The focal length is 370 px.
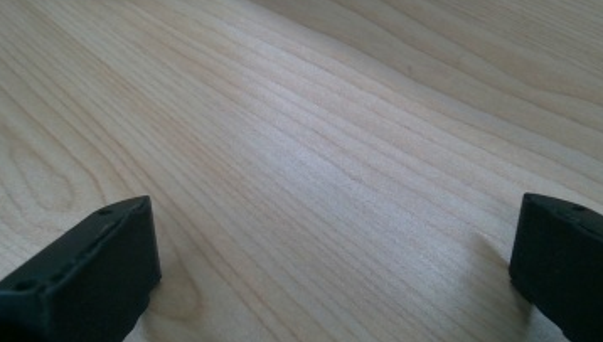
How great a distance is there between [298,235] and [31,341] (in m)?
0.063

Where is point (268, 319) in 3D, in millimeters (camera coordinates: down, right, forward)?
(37, -8, 91)

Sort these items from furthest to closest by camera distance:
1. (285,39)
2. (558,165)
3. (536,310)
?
1. (285,39)
2. (558,165)
3. (536,310)

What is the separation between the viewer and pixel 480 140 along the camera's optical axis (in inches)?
4.56

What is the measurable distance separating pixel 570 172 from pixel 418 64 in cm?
5.9

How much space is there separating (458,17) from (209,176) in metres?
0.112

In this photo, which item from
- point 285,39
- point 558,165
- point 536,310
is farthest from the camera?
point 285,39

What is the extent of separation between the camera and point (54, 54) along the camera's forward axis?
132mm

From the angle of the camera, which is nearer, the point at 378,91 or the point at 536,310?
the point at 536,310

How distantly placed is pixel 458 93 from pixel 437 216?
0.047 metres

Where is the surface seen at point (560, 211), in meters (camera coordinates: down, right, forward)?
(0.008, 0.051, 0.071)

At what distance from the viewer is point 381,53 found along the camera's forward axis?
133mm

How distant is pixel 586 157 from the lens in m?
0.113

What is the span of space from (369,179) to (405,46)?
57 mm

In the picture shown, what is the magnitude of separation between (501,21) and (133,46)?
0.139 m

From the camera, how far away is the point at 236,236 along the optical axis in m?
0.101

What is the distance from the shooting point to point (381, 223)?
0.103m

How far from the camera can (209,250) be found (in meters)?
0.099

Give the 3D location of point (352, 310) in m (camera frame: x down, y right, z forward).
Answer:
(0.035, 0.013, 0.092)

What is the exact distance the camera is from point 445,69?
5.11 inches

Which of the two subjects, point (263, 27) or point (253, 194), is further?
point (263, 27)

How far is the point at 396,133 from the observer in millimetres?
117

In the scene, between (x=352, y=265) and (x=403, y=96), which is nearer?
(x=352, y=265)
